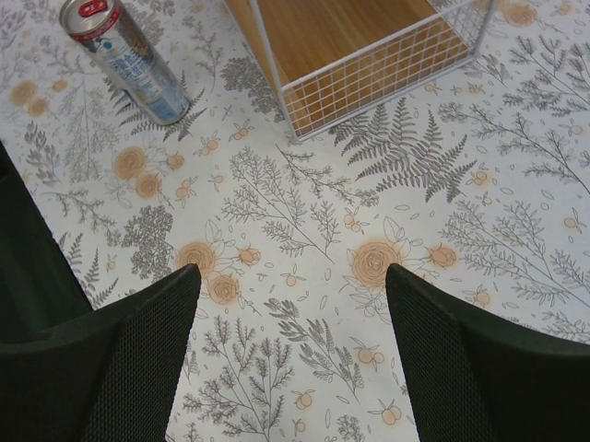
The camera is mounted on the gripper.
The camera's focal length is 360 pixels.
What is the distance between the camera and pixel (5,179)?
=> 432 mm
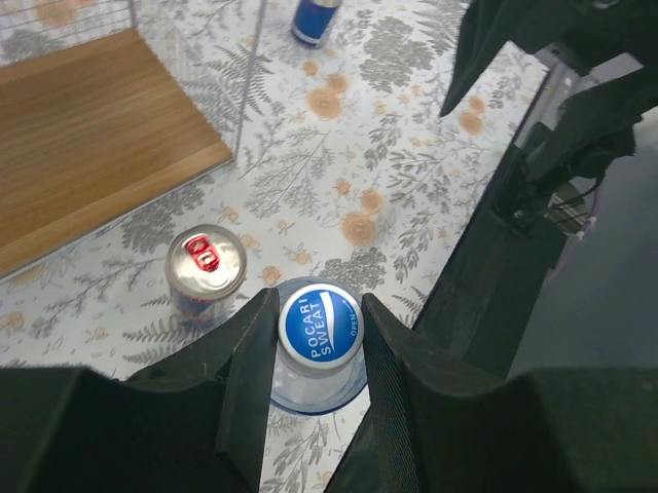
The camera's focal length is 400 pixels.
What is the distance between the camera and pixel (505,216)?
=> 528 mm
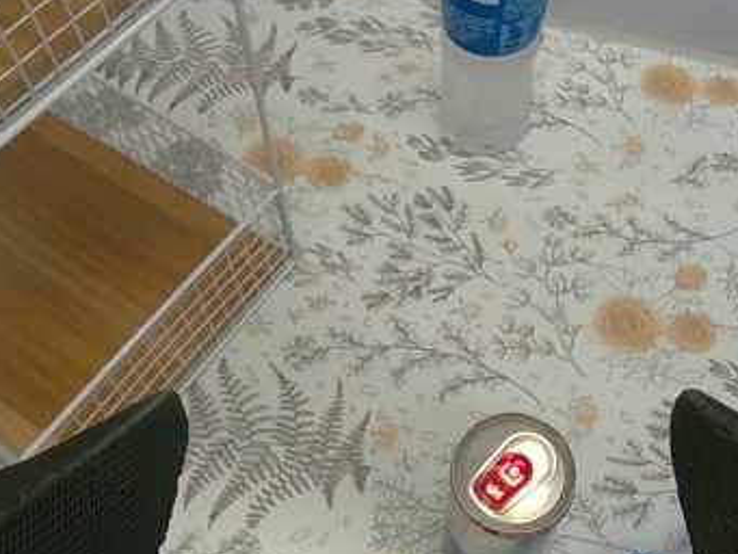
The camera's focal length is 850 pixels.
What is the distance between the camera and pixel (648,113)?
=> 599 mm
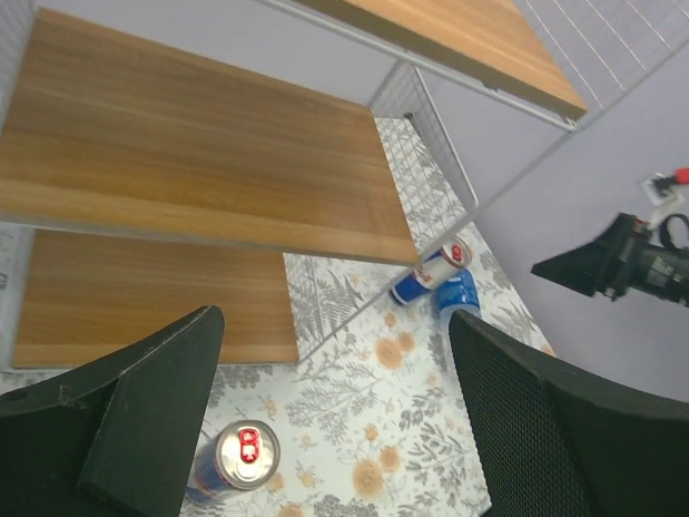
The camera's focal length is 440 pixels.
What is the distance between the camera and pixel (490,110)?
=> 900 mm
